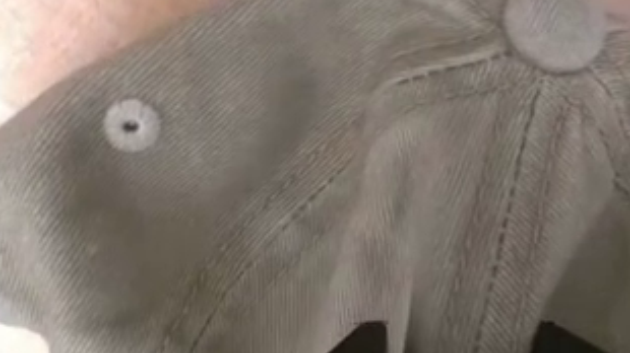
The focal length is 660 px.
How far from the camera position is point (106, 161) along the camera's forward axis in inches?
4.53

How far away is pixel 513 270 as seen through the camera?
0.317 ft

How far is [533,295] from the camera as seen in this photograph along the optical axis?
0.096 meters

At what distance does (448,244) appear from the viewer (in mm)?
100

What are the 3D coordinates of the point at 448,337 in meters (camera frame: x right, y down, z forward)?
(0.020, 0.024, 0.096)

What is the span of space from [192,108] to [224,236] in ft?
0.081

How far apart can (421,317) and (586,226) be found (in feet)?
0.098

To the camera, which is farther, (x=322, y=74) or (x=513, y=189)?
(x=322, y=74)

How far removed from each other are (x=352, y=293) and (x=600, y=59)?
56 mm

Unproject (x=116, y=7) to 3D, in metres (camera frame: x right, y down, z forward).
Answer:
(-0.038, -0.033, 0.138)

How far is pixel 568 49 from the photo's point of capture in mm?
102

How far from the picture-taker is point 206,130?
0.388ft

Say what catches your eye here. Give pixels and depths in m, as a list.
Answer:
- top button (557, 21): 0.102 m

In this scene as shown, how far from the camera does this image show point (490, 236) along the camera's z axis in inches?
3.86

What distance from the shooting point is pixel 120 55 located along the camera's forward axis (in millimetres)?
114

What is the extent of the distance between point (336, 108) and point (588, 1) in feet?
0.152
